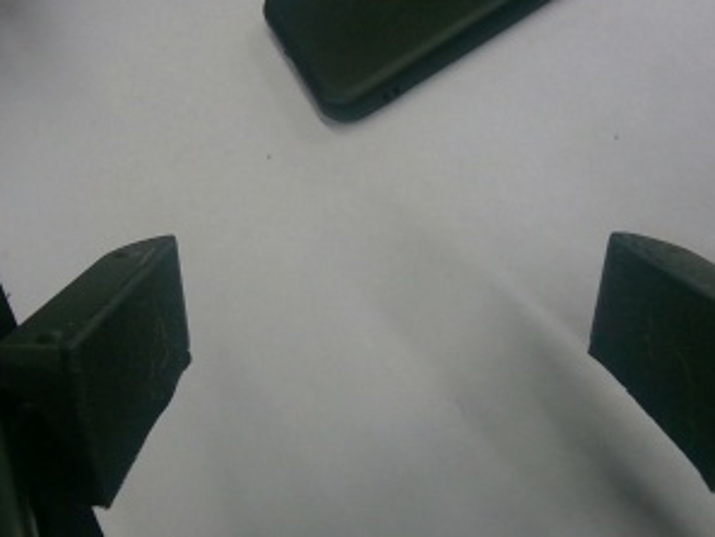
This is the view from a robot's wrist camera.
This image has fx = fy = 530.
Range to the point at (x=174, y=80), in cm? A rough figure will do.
22 cm from the camera.
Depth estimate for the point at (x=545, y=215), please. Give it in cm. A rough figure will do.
I'd estimate 15 cm.
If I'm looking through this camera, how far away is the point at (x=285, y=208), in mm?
176 mm, roughly.
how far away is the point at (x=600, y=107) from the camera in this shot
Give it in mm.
153 mm.
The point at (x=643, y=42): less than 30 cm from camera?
yep
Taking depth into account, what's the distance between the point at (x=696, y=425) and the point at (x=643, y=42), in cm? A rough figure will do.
Roughly 13 cm in a straight line.
